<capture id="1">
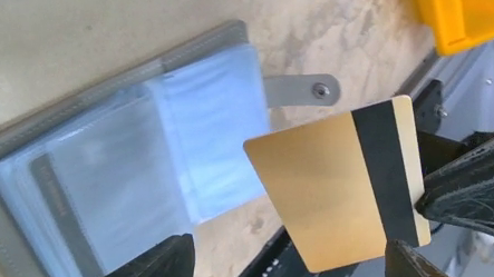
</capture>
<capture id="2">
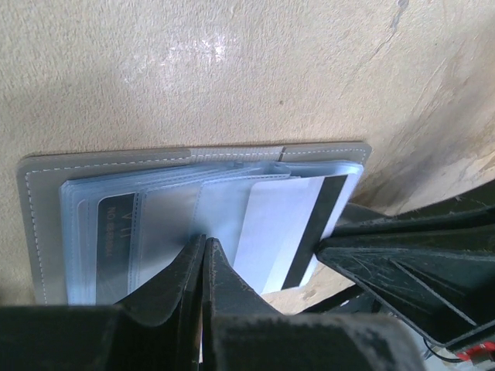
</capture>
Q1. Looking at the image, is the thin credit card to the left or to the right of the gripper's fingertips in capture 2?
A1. left

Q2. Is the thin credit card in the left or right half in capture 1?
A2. right

